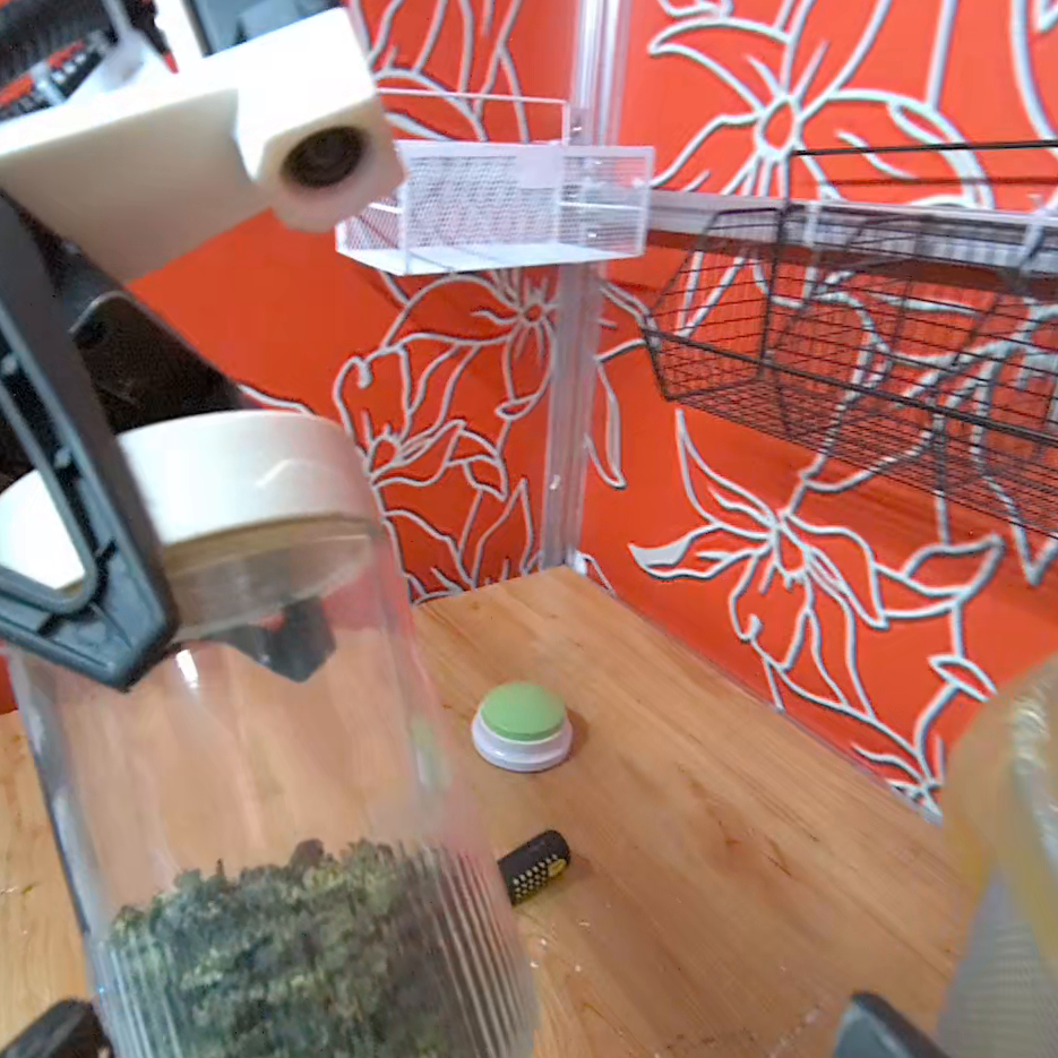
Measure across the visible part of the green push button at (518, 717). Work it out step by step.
Actual size ~ 8.2 cm
Edge pixels: (511, 683), (531, 773)
Size in pixels = sqrt((531 - 511)**2 + (773 - 683)**2) = 92 px
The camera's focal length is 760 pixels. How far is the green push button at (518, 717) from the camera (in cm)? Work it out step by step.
Depth = focal length * actual size / size in pixels = 760 * 8.2 / 92 = 67.7 cm
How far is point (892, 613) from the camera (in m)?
0.63
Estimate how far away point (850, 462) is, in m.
0.64
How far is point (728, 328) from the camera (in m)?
0.71
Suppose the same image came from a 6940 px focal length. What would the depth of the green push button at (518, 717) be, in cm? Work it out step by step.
Depth = focal length * actual size / size in pixels = 6940 * 8.2 / 92 = 618.6 cm
